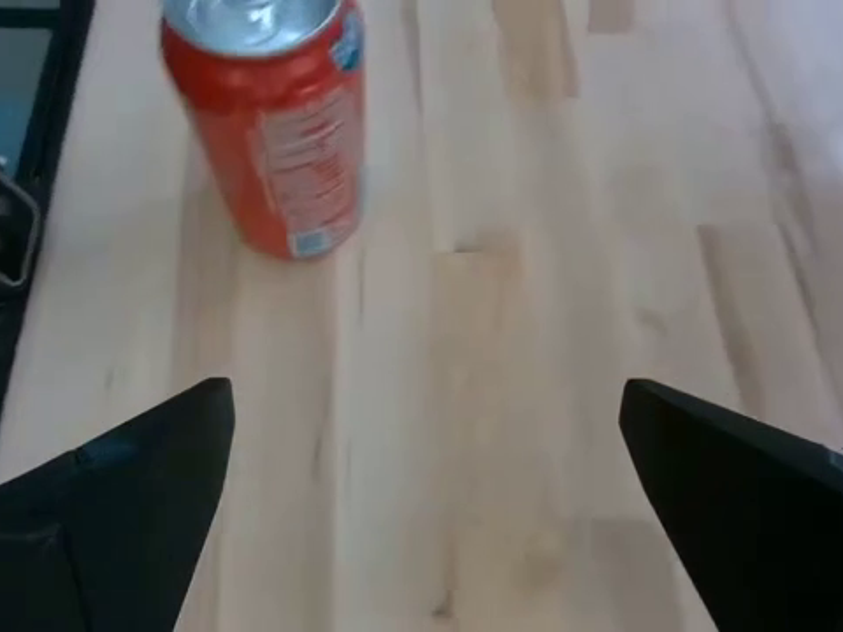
How much reach is still needed along the approach axis to get level with the can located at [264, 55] in centimetres? -> 8.1
Move the end effector until it points at the can — how far in each direction, sideways and vertical in centimetres? Count right and up as positive. -> (-4.6, +6.7)
